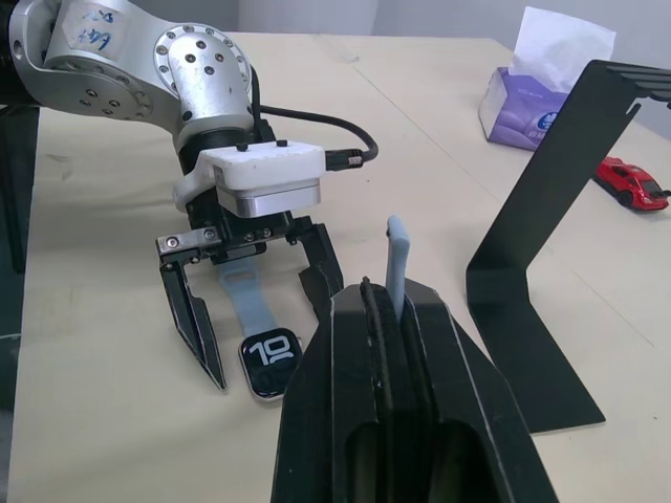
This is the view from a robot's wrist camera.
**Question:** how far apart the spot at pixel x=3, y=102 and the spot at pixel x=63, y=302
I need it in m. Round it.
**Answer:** That's roughly 0.12 metres.

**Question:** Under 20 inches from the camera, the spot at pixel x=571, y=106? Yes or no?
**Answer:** yes

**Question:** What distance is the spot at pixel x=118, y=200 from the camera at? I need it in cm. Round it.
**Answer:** The depth is 31 centimetres.

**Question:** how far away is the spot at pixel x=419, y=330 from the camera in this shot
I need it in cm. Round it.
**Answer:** 7 centimetres or so.

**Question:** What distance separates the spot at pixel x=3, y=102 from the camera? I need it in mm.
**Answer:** Looks like 235 millimetres.

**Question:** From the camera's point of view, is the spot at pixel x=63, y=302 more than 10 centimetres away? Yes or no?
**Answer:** yes

